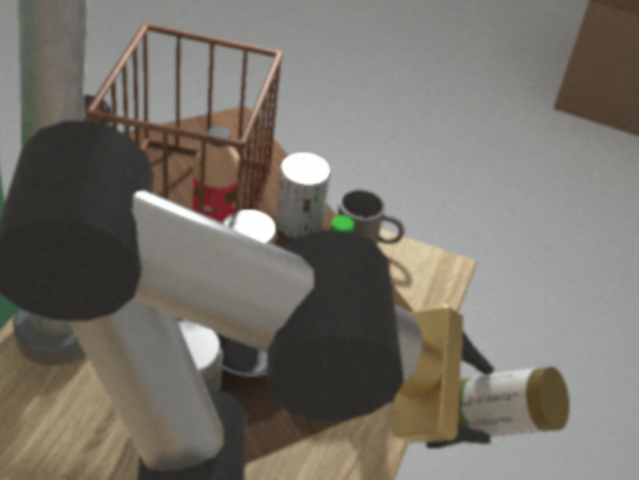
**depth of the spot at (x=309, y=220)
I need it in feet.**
4.7 feet

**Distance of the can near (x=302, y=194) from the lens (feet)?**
4.5 feet

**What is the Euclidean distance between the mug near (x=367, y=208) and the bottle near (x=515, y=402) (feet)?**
2.0 feet

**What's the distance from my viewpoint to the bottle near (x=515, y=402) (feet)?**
2.9 feet

